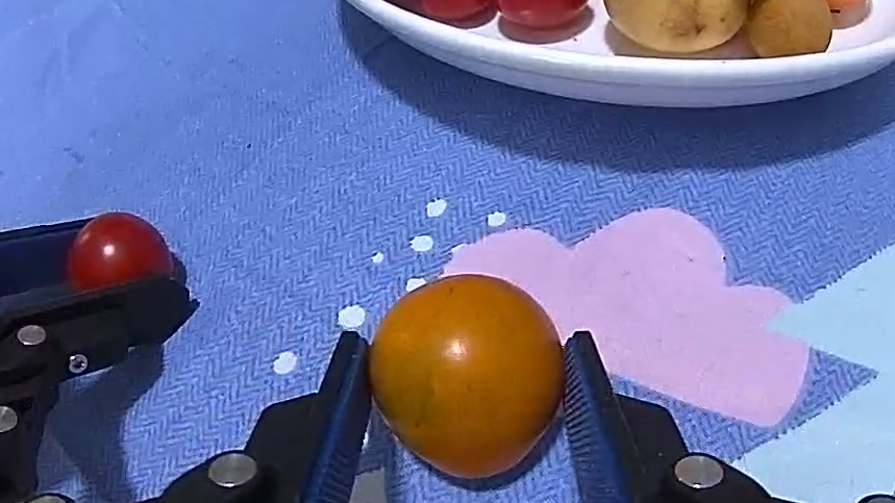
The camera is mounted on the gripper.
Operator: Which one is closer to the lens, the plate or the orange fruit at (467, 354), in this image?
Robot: The orange fruit.
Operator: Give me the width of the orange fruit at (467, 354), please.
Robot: About 0.037 m.
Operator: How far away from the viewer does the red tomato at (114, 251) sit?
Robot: About 0.153 m.
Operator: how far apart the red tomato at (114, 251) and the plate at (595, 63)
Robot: About 0.134 m.
